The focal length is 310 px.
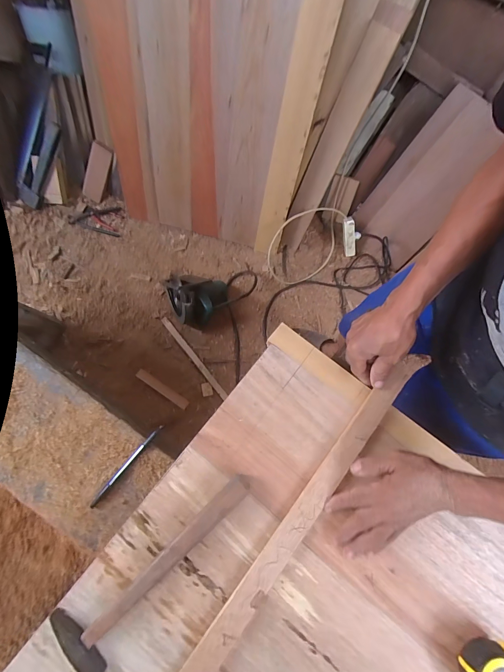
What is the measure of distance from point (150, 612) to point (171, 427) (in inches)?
23.58

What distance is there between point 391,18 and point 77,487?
49.02 inches

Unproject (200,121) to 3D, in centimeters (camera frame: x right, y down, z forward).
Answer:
(-15.5, -65.3, 93.6)

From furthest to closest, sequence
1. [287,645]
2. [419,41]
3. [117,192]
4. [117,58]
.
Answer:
[117,192], [419,41], [117,58], [287,645]

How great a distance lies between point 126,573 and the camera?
405 mm

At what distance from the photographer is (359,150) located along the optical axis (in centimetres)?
125.4

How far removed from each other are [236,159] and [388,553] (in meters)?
1.100

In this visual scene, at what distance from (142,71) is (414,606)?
1.257 metres

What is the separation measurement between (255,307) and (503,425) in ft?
2.833

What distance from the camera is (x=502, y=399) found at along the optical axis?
1.394 ft

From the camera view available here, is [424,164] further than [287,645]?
Yes

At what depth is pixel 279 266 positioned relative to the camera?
126.5cm

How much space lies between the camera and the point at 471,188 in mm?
360

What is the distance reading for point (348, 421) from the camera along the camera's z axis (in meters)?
0.476

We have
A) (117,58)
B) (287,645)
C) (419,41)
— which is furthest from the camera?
(419,41)

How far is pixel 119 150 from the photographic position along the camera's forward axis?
111.2 cm

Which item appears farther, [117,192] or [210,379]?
[117,192]

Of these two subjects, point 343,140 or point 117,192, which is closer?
point 343,140

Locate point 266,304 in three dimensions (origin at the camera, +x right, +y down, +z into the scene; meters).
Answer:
(0.059, -0.125, 1.220)

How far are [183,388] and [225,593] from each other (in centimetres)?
75.7

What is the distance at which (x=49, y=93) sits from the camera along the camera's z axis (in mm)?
1022

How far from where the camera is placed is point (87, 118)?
1075 mm

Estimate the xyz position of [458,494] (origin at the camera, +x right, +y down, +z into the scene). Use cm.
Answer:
(24.9, 19.1, 37.3)
